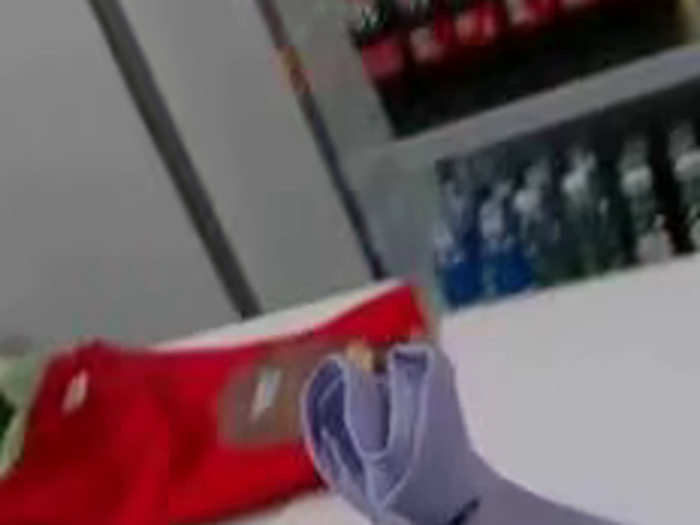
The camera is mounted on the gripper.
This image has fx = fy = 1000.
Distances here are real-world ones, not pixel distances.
The distance from the spot at x=535, y=85 to the spot at x=179, y=276 is 1.3 metres.
The distance from the camera to the spot at x=535, y=85 is 1.4 metres.
The spot at x=194, y=306 appears at a camera distance of 2.4 metres.
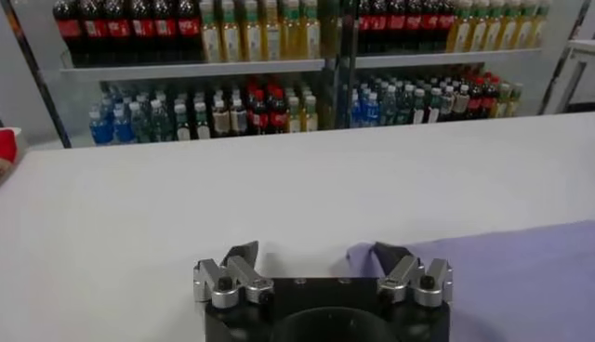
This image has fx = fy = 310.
The distance from the spot at x=144, y=80 to the spot at x=169, y=163 is 1.1 metres.
The distance from the camera to the spot at x=425, y=147 is 0.4 metres.
The spot at x=337, y=180 appears at a camera distance of 0.3 metres.
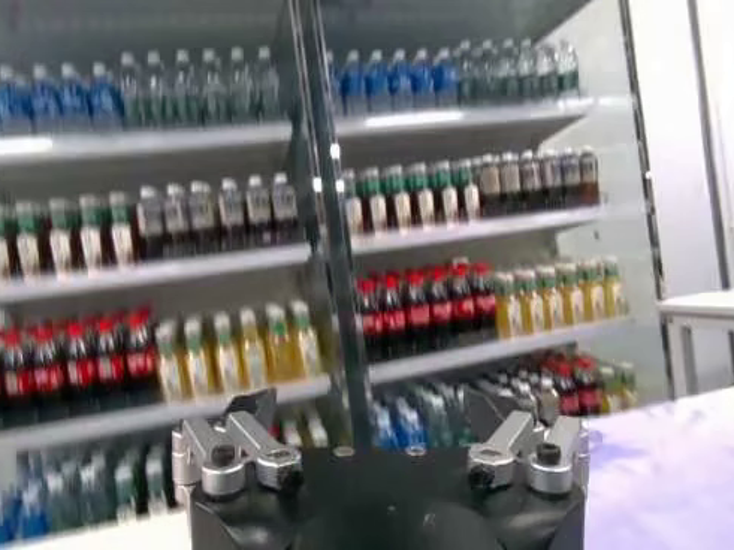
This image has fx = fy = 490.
The distance from the spot at x=180, y=29 to the shirt seen at x=713, y=464 is 1.4 metres.
The distance from the camera to the shirt seen at x=713, y=464 is 0.4 metres.
The spot at x=180, y=29 appears at a camera distance of 1.3 metres.
